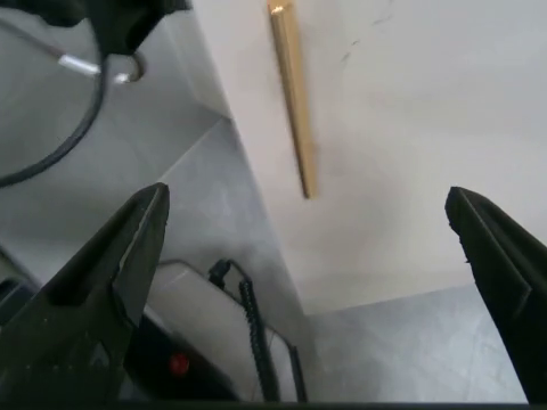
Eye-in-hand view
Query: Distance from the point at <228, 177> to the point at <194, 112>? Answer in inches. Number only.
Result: 7.6
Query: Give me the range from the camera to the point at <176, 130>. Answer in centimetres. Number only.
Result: 94.7
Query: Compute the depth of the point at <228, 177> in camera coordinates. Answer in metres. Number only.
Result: 0.930
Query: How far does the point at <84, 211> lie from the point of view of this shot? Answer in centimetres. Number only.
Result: 86.2
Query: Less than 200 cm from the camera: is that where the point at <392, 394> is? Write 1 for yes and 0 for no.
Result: 1
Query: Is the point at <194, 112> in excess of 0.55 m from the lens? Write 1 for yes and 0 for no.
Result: 1
